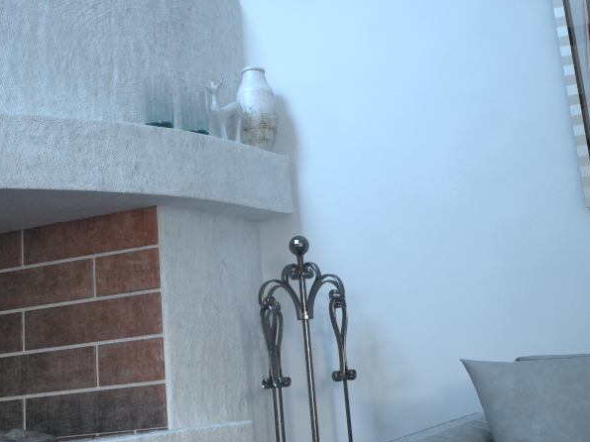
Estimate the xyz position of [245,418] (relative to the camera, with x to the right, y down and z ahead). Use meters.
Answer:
(-0.17, 0.68, 3.09)

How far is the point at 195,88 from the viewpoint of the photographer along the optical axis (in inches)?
119

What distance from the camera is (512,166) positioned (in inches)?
120

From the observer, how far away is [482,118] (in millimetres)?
3100

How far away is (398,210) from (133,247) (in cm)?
94

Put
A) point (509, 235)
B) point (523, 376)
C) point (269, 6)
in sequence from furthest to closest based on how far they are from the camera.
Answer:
point (269, 6) > point (509, 235) > point (523, 376)

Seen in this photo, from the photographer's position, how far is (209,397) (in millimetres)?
2962

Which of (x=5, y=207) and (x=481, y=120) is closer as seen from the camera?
(x=5, y=207)

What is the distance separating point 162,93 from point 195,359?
877 millimetres

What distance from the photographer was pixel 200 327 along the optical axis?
2.98 meters

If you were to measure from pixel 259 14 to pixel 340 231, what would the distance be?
3.17 feet

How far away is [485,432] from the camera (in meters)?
2.17

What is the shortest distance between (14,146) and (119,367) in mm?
795

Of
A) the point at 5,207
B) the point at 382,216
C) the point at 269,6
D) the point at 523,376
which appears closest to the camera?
the point at 523,376

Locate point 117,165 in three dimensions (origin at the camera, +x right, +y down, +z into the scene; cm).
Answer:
(-54, -17, 273)

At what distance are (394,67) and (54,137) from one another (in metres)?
1.29

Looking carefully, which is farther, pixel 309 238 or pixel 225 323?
pixel 309 238

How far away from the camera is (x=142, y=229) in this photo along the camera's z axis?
9.66 ft

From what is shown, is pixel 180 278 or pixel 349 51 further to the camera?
pixel 349 51

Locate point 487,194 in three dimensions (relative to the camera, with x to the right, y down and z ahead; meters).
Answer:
(0.68, -0.09, 3.06)

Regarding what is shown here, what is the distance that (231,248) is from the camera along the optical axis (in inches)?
126

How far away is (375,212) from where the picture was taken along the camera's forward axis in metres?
3.22

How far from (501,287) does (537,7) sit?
1013mm
